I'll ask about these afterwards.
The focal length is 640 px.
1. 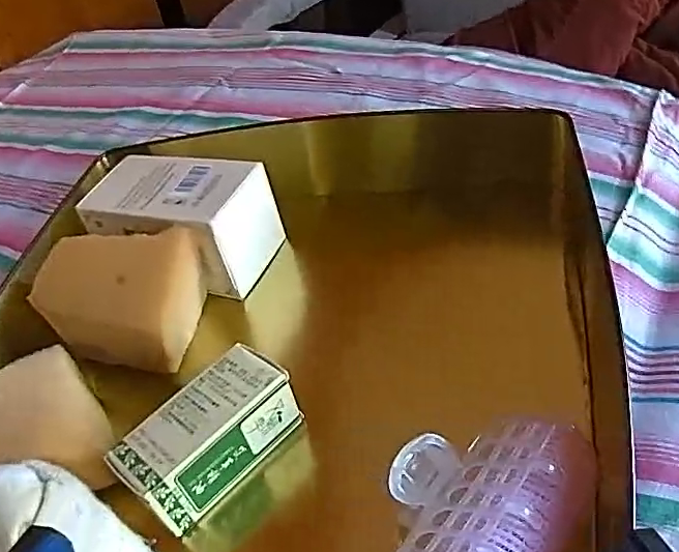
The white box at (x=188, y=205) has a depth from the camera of 301 mm.
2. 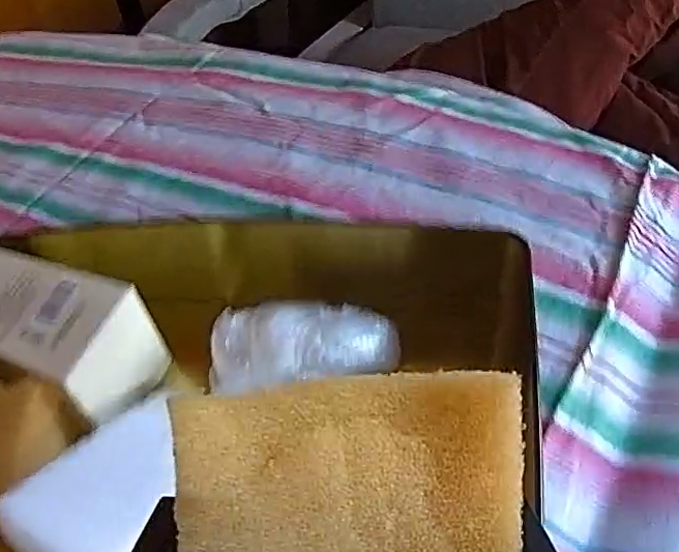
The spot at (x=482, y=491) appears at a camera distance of 91 mm.
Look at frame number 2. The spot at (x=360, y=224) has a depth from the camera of 255 mm.
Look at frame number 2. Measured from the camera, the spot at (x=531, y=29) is 456 mm away.
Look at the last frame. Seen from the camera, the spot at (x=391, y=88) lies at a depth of 419 mm.
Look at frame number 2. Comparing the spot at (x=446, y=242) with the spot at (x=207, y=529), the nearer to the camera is the spot at (x=207, y=529).
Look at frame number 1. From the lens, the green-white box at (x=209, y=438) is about 216 mm away.
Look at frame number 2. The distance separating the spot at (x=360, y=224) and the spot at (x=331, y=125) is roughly 159 mm.
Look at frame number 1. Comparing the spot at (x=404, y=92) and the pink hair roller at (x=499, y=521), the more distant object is the spot at (x=404, y=92).
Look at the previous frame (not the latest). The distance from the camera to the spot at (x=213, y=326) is 312 mm.
